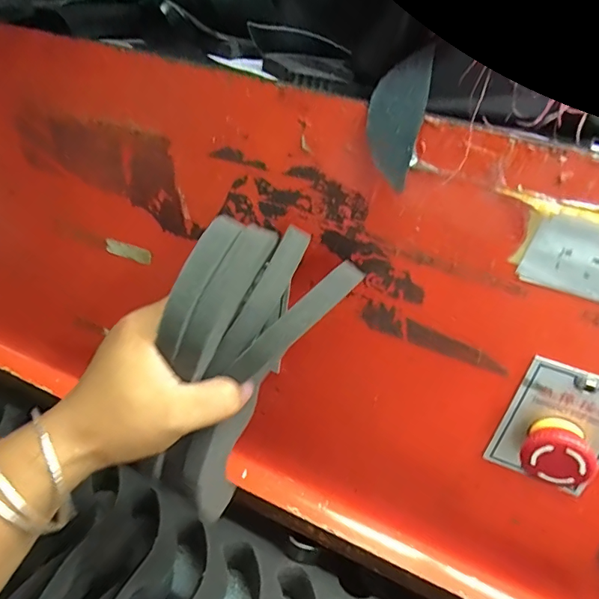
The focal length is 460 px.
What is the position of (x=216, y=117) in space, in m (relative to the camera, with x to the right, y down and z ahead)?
(-0.049, -0.107, 0.274)

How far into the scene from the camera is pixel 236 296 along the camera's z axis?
251 mm

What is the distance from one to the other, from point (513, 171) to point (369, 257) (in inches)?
3.52

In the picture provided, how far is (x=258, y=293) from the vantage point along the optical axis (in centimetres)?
25.6

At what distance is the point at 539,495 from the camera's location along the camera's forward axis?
307 mm

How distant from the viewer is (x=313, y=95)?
0.25 meters

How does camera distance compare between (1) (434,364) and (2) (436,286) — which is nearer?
(2) (436,286)

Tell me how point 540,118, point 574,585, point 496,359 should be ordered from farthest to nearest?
point 574,585
point 496,359
point 540,118

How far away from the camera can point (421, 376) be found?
0.31 metres

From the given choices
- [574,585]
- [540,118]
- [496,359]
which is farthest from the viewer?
[574,585]

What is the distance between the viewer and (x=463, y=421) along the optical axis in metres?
0.31

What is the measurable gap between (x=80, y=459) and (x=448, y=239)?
23.2cm

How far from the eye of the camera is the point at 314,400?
0.37 meters

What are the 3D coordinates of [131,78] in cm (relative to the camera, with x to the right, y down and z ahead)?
(-10.2, -13.4, 28.4)

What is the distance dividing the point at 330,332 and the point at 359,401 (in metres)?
0.07

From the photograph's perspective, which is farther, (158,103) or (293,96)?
(158,103)

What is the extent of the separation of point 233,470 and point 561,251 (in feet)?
1.05

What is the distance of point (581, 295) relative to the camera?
23.6 centimetres

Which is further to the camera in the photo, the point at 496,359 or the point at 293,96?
the point at 496,359

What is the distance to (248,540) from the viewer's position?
0.43 metres

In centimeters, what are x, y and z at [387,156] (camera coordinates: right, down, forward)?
(4.3, -7.0, 22.7)

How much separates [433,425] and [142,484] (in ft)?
1.00

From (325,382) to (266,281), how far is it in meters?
0.12
